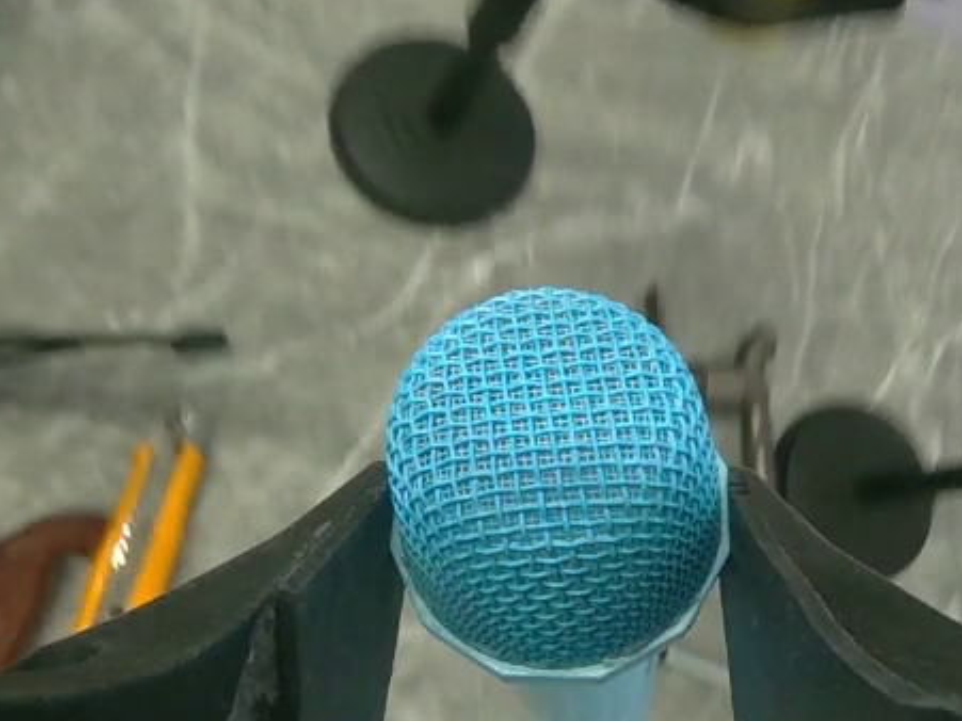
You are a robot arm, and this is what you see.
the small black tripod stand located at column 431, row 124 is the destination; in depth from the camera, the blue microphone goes farther
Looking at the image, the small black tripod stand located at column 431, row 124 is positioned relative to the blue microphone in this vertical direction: up.
